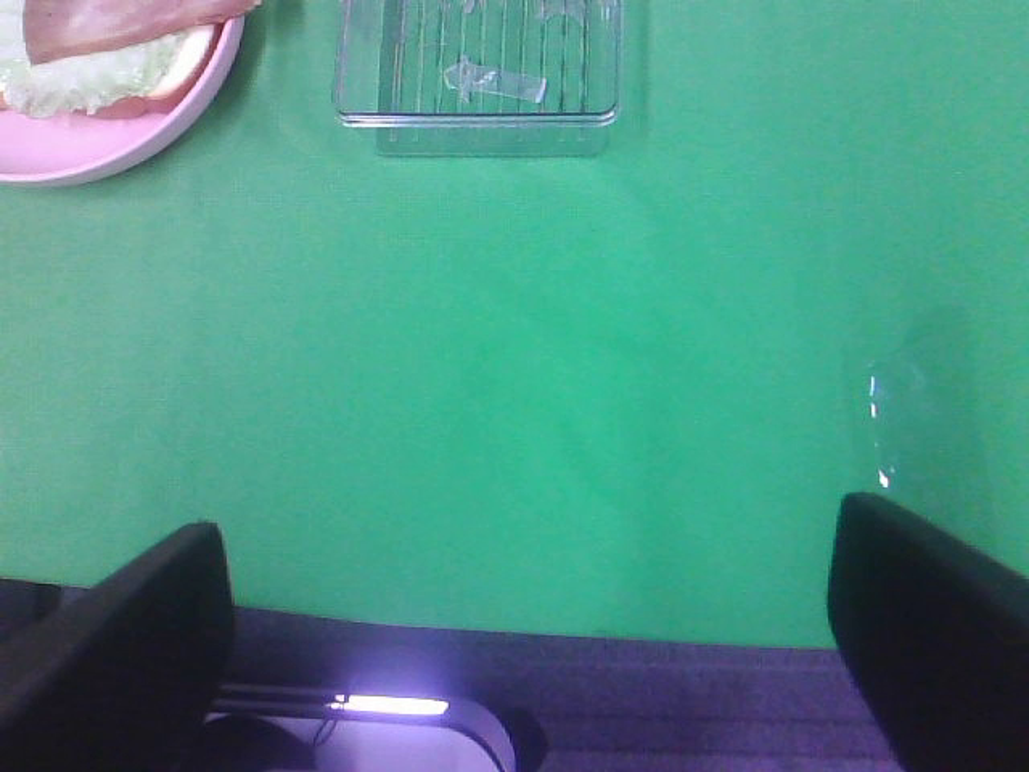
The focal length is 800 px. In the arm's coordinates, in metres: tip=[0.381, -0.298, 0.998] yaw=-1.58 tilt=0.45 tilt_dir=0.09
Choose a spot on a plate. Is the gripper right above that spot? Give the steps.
Plate: at (61, 148)
Going straight down, the gripper lands at: (526, 472)
Offset right in the picture: about -0.230 m
Offset up in the picture: about 0.157 m
Picture right, in the arm's axes = (cos(yaw), sin(yaw)) = (cos(-1.58), sin(-1.58)) = (-0.009, -1.000)
Picture up, in the arm's axes = (-sin(yaw), cos(yaw)) = (1.000, -0.009)
Move = offset right * picture right + offset up * picture up = -0.230 * (-0.009, -1.000) + 0.157 * (1.000, -0.009) = (0.159, 0.229) m
New position = tip + move = (0.381, -0.298) + (0.159, 0.229) = (0.540, -0.069) m
Distance to move = sqrt(0.159^2 + 0.229^2) = 0.279 m
Lined up (within 0.02 m)? 0.279 >= 0.02, so no
